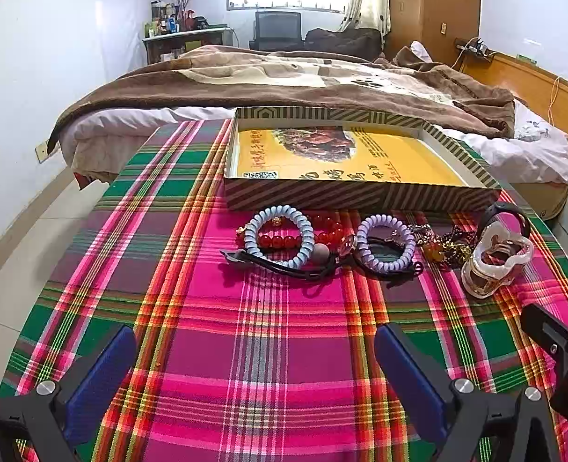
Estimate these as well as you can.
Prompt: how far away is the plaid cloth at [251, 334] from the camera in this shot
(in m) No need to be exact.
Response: 0.17

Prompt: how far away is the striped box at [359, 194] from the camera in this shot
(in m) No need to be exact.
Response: 0.26

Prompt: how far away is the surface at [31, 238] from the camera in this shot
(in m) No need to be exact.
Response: 0.93

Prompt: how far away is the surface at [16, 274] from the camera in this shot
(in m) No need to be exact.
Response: 0.76

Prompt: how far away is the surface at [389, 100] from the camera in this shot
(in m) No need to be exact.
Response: 0.88

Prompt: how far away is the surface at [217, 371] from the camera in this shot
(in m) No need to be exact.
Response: 0.15

